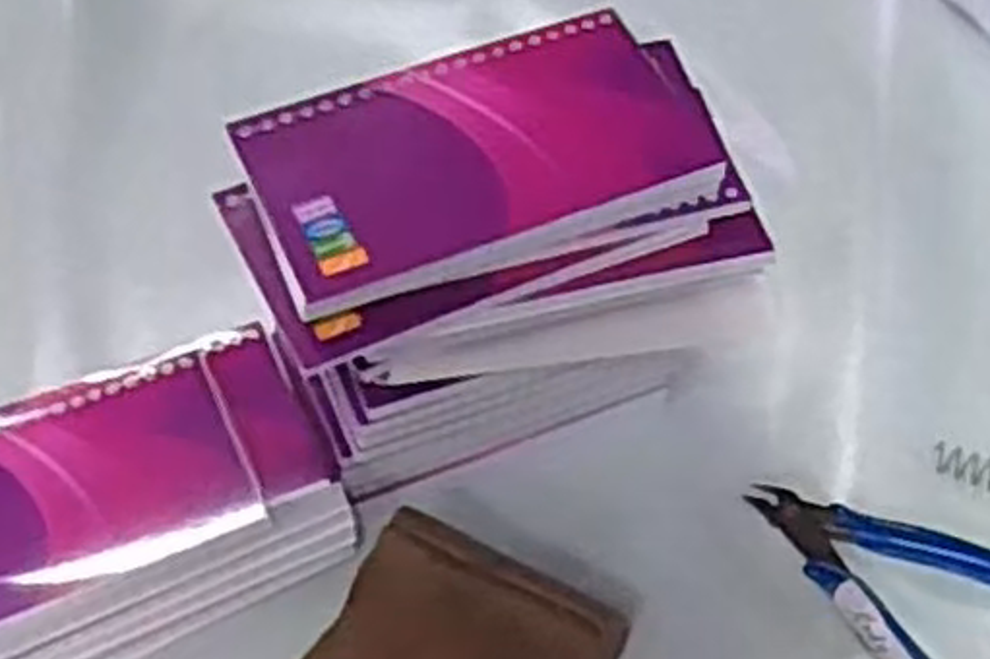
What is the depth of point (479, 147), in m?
0.387
